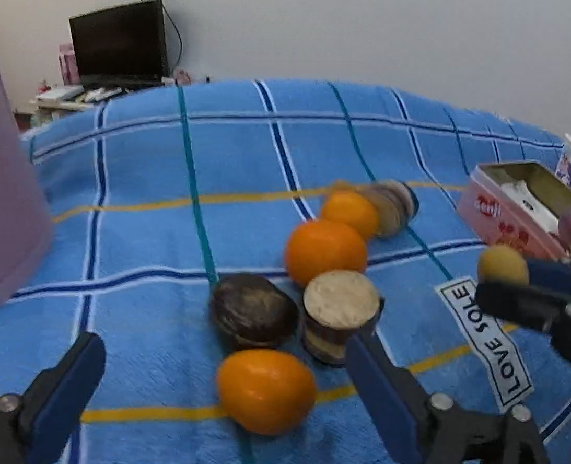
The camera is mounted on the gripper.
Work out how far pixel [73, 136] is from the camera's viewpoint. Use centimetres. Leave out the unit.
23.2
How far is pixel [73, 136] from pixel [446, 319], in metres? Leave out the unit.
0.325
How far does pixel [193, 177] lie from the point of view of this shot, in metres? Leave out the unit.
0.239
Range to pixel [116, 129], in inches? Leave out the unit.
9.4
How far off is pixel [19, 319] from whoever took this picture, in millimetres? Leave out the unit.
134
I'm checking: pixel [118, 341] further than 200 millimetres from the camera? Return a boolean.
false
